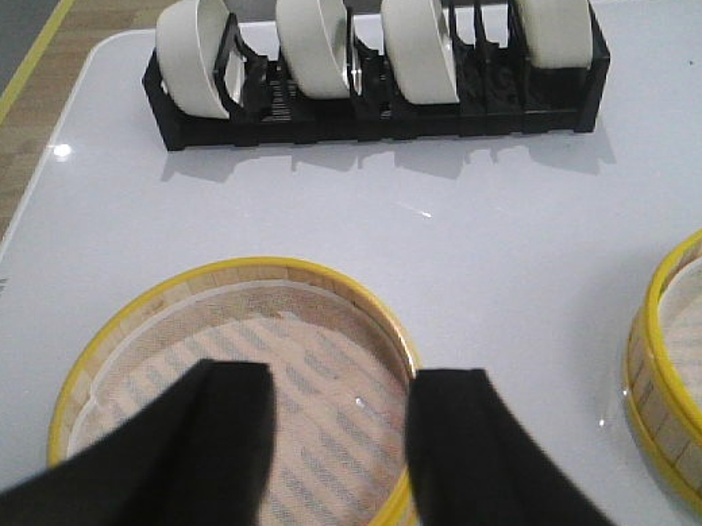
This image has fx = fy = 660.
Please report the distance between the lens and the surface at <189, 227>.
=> 22.4 in
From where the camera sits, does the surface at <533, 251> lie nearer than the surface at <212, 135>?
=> yes
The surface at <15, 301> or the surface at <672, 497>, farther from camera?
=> the surface at <15, 301>
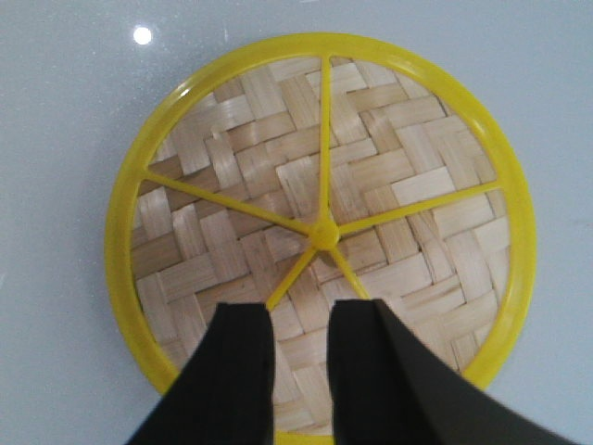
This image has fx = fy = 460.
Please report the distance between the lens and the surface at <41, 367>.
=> 9.5 in
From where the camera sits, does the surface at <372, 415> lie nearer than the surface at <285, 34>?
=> yes
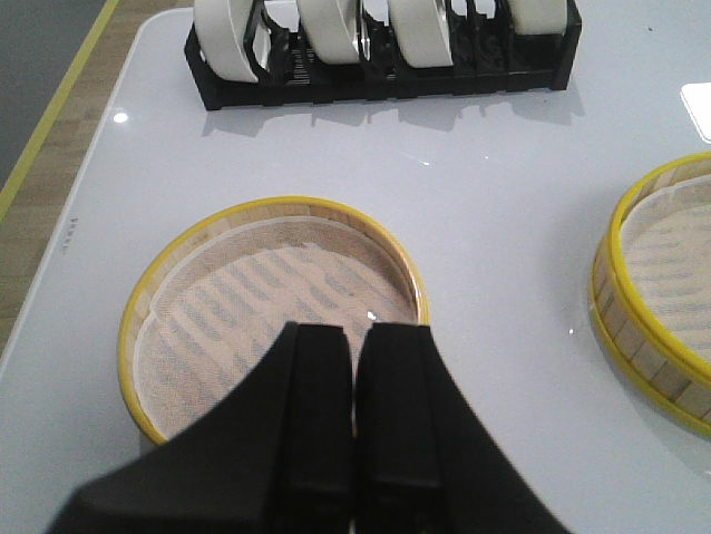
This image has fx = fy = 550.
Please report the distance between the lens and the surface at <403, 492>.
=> 2.9 in
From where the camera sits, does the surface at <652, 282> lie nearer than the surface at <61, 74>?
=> yes
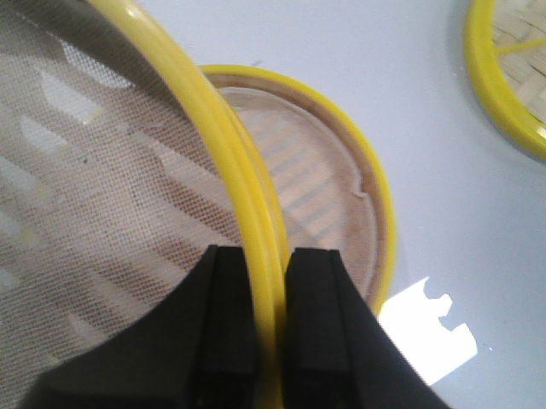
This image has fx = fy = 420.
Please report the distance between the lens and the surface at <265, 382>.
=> 3.6 in
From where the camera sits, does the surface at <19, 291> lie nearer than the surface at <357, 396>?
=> no
